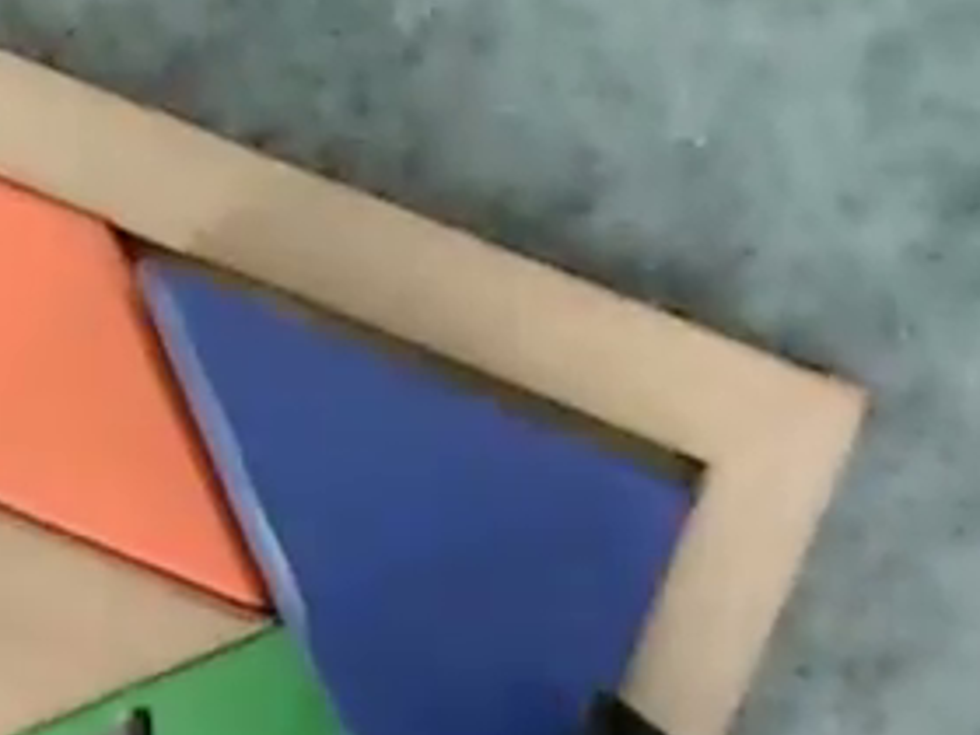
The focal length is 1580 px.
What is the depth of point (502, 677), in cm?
13.4
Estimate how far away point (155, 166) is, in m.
0.134
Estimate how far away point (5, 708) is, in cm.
14.0
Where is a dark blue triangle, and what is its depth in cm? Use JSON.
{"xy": [460, 554], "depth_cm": 13.3}
